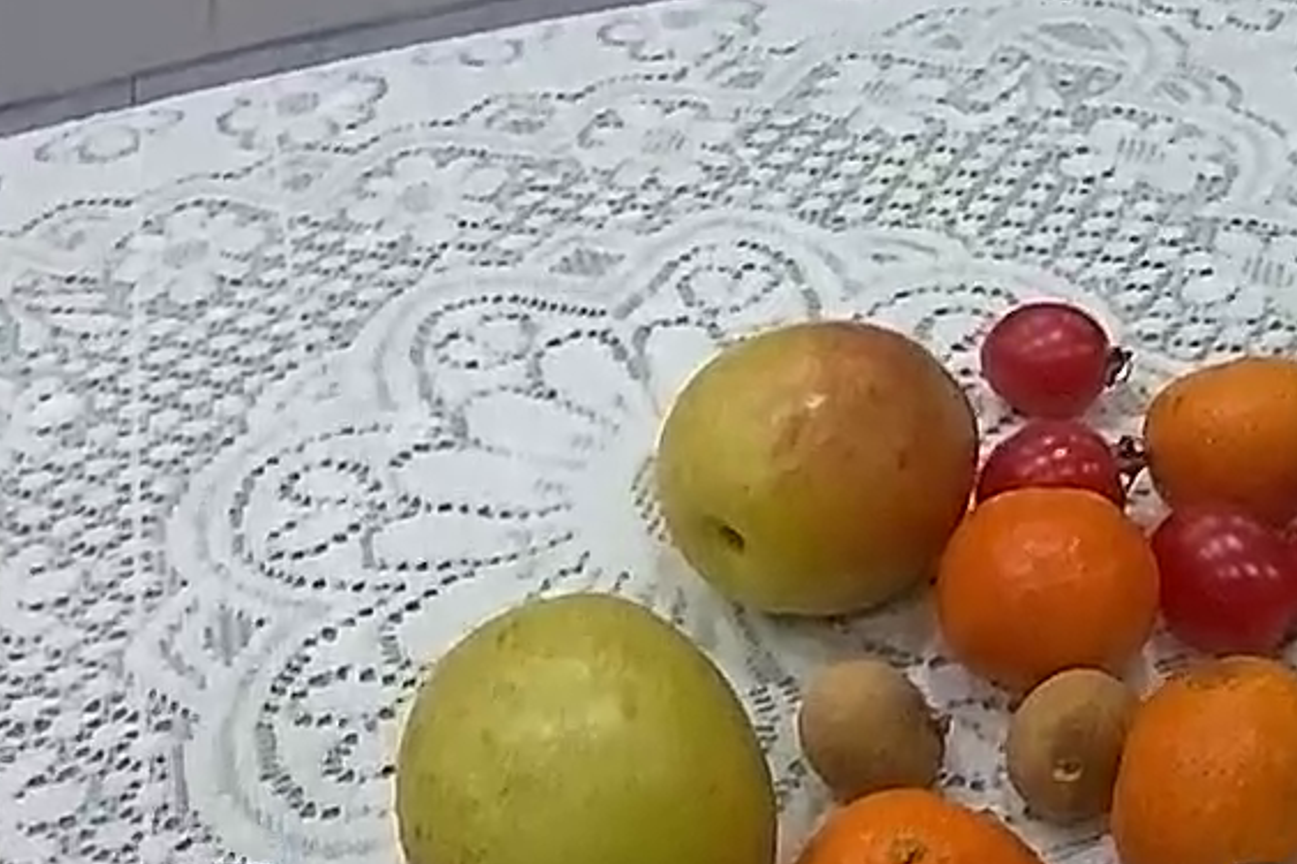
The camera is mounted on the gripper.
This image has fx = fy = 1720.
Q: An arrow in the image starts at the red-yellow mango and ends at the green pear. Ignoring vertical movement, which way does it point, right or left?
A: left
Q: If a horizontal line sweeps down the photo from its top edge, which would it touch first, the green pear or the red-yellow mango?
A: the red-yellow mango
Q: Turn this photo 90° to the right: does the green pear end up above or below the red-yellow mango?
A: above
